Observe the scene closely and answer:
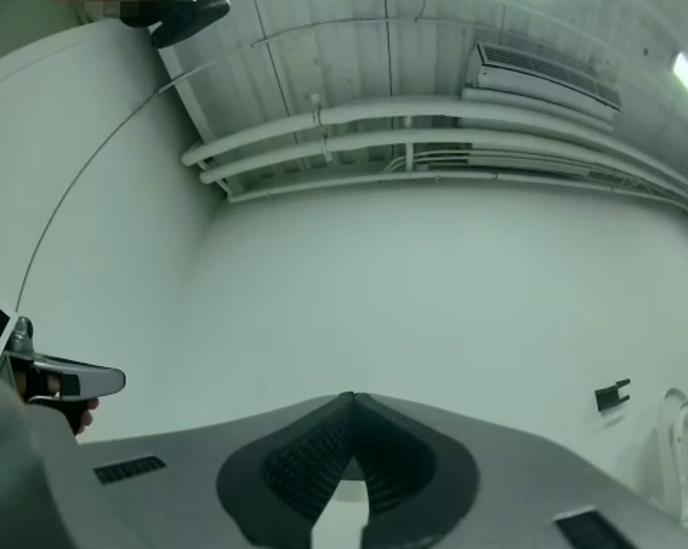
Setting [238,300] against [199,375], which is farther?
[238,300]

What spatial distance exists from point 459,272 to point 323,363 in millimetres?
788

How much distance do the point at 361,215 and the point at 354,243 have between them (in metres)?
0.249

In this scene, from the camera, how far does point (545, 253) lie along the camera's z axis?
0.979 m

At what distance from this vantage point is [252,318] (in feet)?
3.457

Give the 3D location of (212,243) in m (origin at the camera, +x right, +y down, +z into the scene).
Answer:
(-0.976, -0.234, 1.467)

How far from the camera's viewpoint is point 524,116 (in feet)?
3.085

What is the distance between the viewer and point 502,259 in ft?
3.306

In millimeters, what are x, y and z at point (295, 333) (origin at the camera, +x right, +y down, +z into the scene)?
(-227, 274, 967)

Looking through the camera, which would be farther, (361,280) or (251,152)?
(251,152)

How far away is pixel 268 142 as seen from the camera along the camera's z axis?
159.0 centimetres

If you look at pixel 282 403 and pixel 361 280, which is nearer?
pixel 282 403

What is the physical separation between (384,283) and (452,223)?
1.966 ft

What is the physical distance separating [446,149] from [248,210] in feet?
5.117

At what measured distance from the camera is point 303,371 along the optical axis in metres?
0.863

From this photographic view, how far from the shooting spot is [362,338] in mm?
905

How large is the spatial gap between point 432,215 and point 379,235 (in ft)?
1.227

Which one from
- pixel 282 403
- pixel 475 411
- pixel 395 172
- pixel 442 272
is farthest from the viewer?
pixel 395 172

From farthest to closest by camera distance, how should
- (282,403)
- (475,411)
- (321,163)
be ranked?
1. (321,163)
2. (282,403)
3. (475,411)

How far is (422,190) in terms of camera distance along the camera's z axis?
4.632 ft

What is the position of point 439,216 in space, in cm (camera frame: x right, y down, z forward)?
(59.0, -36.3, 125.0)

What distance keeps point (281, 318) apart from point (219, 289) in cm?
49.2

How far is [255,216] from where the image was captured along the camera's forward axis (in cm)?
154.5
